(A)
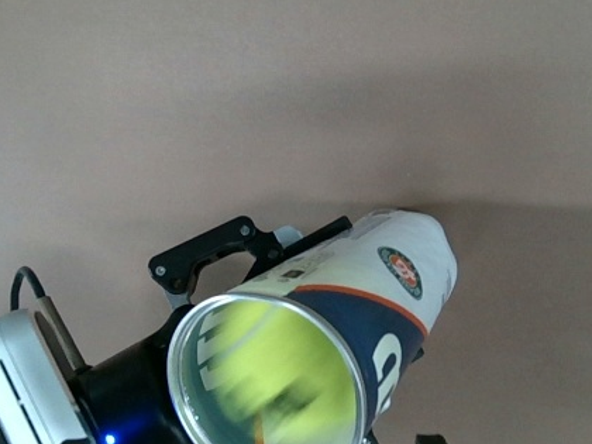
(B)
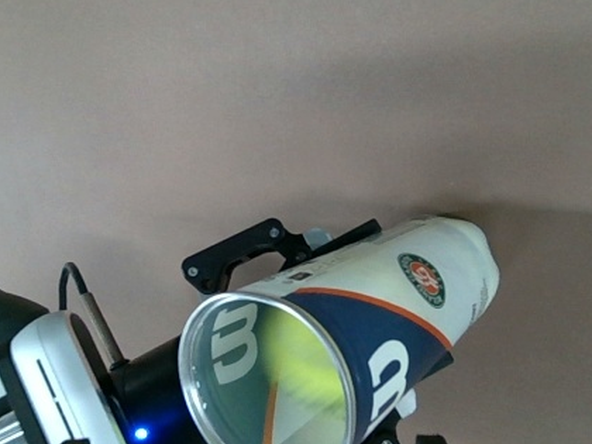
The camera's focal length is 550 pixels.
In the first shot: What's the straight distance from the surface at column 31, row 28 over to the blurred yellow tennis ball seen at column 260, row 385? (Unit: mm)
415 millimetres.
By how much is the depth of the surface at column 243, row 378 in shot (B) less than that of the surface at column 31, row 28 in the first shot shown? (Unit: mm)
257 millimetres.
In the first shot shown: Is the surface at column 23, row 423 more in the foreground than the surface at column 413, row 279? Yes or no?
Yes.
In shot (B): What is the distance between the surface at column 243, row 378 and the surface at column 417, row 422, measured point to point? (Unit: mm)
248 millimetres.
